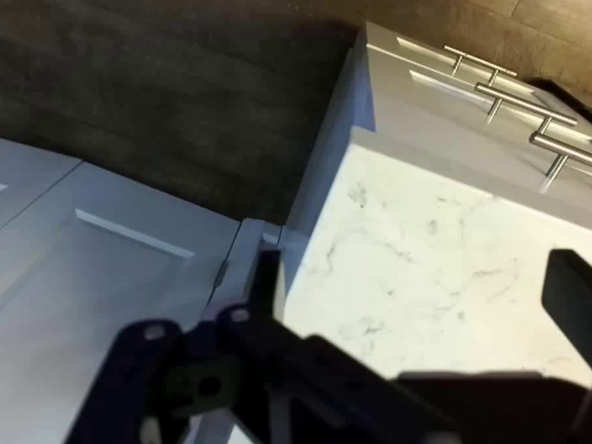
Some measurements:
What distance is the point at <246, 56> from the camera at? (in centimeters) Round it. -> Depth: 99 cm.
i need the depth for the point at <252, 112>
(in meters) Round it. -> About 1.04 m from the camera.
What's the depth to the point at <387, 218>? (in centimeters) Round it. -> 34 cm, roughly.
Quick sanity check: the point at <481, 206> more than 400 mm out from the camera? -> No.
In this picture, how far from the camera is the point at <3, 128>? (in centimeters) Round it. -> Approximately 114 cm.
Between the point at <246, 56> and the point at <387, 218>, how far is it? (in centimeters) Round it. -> Roughly 74 cm in a straight line.
